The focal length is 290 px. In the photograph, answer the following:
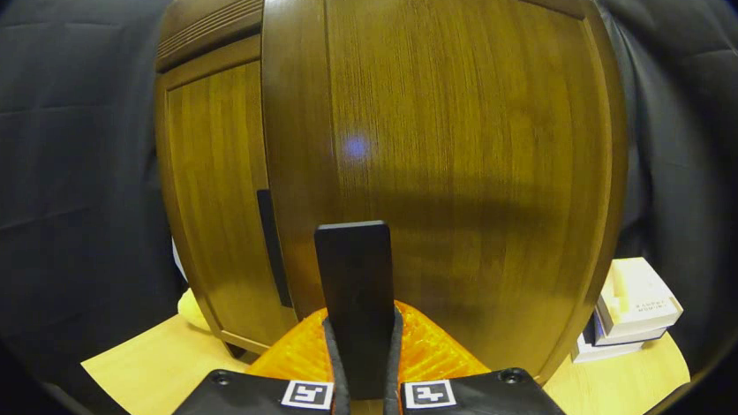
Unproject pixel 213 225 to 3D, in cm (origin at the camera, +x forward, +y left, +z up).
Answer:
(32.9, 20.2, -3.1)

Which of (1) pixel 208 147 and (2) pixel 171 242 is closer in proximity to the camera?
(1) pixel 208 147

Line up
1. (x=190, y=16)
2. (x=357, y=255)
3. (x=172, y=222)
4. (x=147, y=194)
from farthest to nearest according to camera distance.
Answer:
(x=147, y=194), (x=172, y=222), (x=190, y=16), (x=357, y=255)

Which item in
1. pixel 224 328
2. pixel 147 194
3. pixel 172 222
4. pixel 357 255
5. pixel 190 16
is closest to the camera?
pixel 357 255

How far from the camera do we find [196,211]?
1.088ft

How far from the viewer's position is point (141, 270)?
73.6 centimetres

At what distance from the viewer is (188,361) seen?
0.419m

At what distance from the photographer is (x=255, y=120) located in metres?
0.264

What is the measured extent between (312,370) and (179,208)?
0.367m

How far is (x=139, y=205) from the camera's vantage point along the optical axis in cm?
72.3

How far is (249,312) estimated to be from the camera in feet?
1.206

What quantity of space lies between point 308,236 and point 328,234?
49 mm

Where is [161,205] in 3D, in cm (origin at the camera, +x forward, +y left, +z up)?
(77.2, 70.1, -0.9)

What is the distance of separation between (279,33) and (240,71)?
0.170 meters

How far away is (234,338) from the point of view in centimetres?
40.9

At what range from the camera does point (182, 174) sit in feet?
1.052

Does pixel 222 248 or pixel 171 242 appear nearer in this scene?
pixel 222 248

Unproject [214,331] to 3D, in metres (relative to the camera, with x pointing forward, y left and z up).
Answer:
(0.425, 0.284, -0.269)

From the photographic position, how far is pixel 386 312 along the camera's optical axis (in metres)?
0.115

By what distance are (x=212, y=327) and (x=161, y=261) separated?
22.42 inches

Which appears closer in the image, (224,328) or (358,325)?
(358,325)

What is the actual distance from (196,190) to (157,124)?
13.5cm

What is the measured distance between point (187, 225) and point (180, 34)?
0.310m
